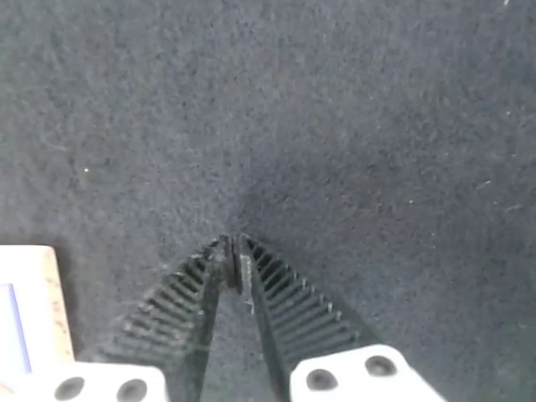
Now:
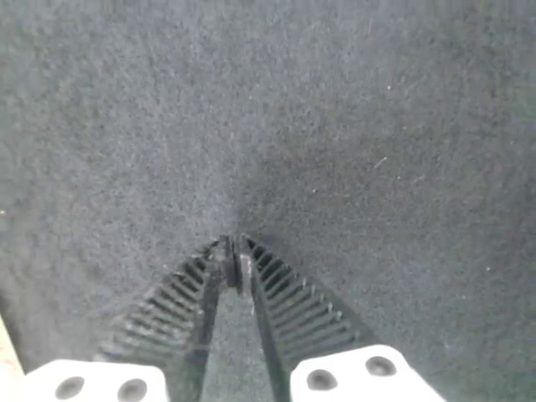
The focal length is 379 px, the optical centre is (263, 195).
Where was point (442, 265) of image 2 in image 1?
[513, 294]
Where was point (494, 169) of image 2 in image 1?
out of view
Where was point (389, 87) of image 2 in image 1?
[508, 113]
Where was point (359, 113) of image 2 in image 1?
[474, 133]
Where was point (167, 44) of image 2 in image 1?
[299, 28]
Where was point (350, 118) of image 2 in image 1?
[464, 137]
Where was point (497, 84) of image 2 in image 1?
out of view
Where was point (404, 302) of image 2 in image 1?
[468, 323]
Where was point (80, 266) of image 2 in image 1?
[156, 237]
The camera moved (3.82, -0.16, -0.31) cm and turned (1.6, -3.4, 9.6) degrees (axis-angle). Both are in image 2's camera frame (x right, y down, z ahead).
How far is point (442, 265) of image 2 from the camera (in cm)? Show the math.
Same point in image 1: (513, 294)
Lens distortion: small
With the camera's turn undone = (513, 294) rotated by (-1.6, 3.4, -9.6) degrees = (563, 263)
Shift in x = 563 - 442 = 121 px
Pixels from centre = 563 - 263 = 300 px
Depth = (focal length * move right - pixels from centre * move ahead) / shift = (379 * 3.82 - 300 * (-0.31)) / 121 = (1447.78 - (-93)) / 121 = 1540.78 / 121 = 12.7 cm
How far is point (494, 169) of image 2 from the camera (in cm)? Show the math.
Same point in image 1: out of view, so can't triangulate
Depth: about 12.0 cm
